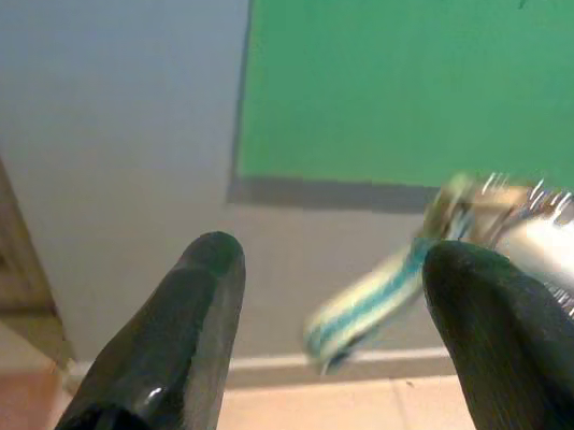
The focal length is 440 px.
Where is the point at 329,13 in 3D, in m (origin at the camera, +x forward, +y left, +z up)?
(0.437, -0.042, 0.201)

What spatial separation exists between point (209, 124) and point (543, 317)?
482 millimetres

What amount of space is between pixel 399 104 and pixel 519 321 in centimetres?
48.0

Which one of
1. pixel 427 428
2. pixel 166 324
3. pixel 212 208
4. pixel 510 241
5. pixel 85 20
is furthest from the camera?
pixel 427 428

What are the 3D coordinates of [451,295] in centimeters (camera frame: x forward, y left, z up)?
(8.6, -3.3, -1.6)

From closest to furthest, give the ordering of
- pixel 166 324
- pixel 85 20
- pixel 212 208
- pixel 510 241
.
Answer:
pixel 166 324, pixel 510 241, pixel 85 20, pixel 212 208

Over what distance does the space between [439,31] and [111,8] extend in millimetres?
331

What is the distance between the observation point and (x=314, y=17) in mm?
438

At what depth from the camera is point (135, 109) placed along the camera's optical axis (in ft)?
1.62

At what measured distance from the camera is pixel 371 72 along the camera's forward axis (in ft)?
1.58

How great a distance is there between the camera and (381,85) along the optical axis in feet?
1.62

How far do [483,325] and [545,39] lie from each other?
1.729ft

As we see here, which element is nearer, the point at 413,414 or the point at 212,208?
the point at 212,208

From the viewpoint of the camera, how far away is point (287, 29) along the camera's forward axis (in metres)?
0.44

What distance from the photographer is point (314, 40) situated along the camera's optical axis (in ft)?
1.49

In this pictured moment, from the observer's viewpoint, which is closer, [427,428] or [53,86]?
[53,86]

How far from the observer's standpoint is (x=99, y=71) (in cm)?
46.3

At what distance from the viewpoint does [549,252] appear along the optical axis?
4.21 inches

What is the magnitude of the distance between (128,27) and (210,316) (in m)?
0.44

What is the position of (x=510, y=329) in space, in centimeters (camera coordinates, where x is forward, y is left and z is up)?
(6.6, -3.4, -1.8)

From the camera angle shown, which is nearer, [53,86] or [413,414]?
[53,86]

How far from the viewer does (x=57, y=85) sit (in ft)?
1.54

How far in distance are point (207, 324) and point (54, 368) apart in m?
0.93
